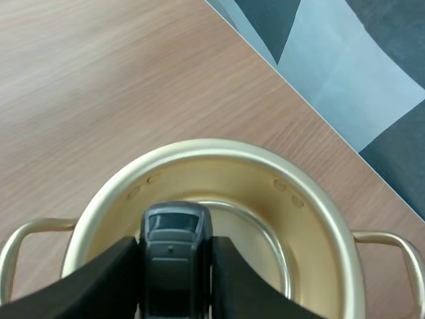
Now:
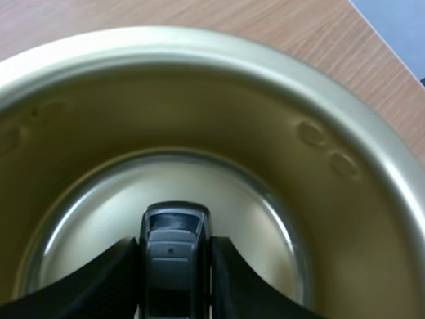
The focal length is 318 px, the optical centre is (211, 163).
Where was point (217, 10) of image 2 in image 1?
[228, 114]
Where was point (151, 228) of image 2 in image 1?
on the gripper
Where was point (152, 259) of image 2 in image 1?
on the gripper
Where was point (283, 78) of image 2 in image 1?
[263, 162]
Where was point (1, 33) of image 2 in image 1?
[103, 133]
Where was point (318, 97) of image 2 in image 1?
[279, 170]
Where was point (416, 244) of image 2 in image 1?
[329, 237]
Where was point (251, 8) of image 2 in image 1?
[248, 112]
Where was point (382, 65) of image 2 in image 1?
[332, 142]
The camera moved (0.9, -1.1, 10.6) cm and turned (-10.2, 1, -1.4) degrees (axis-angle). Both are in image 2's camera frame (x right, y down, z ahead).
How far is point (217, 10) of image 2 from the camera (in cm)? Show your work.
Match in image 1: (228, 114)
Lens distortion: small
Corrected for the turn = (228, 114) rotated by (10.2, -1, 1.4) degrees = (225, 54)
Shift in y = 54 - 10 = 44 px
Pixels from centre = 54 - 163 = -109 px
Depth = (focal length · move down - pixels from centre · move ahead) / shift = (318 · (-1.1) - (-109) · 10.6) / 44 = (-349.8 - (-1155.4)) / 44 = 805.6 / 44 = 18.3 cm
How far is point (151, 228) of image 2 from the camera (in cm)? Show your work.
Match in image 1: it moves with the camera, so can't triangulate
Estimated depth ≈ 10.8 cm
